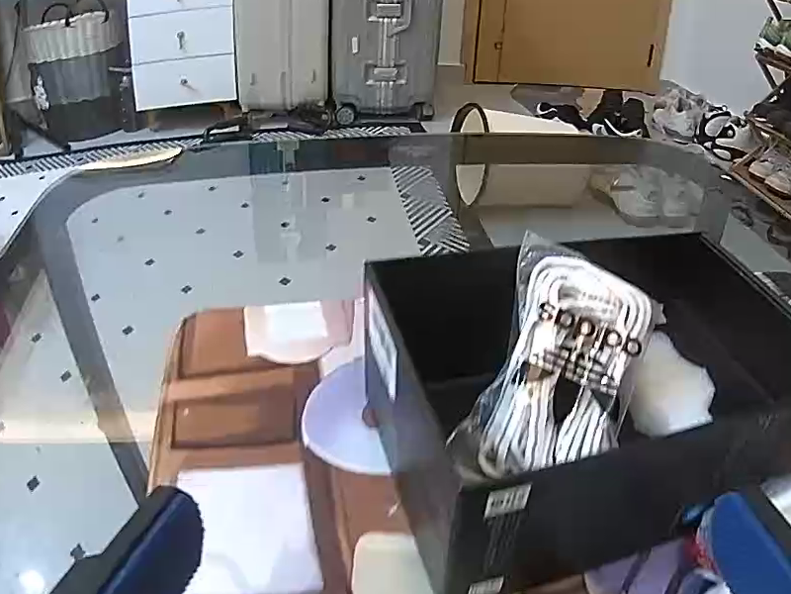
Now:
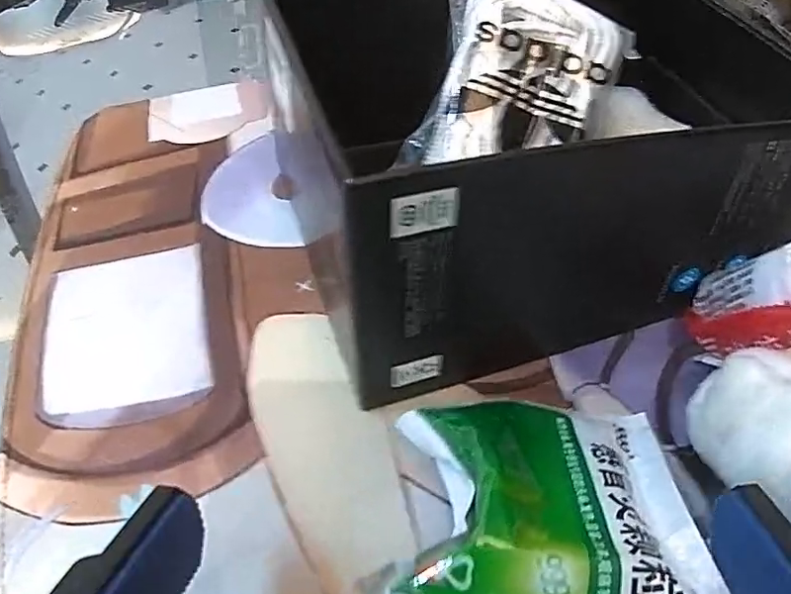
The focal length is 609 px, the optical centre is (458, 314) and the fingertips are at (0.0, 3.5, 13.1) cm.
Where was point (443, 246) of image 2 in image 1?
[517, 519]
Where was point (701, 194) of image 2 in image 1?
[705, 458]
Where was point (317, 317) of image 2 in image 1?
[405, 536]
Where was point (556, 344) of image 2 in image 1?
[588, 564]
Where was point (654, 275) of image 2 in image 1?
[667, 513]
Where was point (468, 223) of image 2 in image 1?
[534, 503]
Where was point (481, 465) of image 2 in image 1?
out of view
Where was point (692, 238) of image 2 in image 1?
[698, 485]
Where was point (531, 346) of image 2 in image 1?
[571, 567]
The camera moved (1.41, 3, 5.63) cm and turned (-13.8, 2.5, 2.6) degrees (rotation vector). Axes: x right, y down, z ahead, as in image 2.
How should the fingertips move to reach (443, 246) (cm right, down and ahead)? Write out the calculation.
Match in image 1: (517, 519)
Lens distortion: too large to triangulate
Depth ≈ 12.4 cm
Right of the camera = (x − centre x) × depth / focal length = (443 − 458) × 12.4 / 609 = -0.3 cm
Down from the camera = (y − centre y) × depth / focal length = (246 − 314) × 12.4 / 609 = -1.4 cm
Offset = (right, down, depth) − fingertips = (-0.3, -1.4, 12.4) − (0.0, 3.5, 13.1) = (-0.3, -4.9, -0.7) cm
Between the fingers? no
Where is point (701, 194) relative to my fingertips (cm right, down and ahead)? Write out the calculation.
Match in image 1: (705, 458)
Lens distortion: too large to triangulate
Depth ≈ 14.6 cm
Right of the camera ≈ 6.2 cm
Down from the camera ≈ -3.1 cm
Offset = (right, down, depth) − fingertips = (6.2, -3.1, 14.6) − (0.0, 3.5, 13.1) = (6.2, -6.6, 1.5) cm
Between the fingers? no
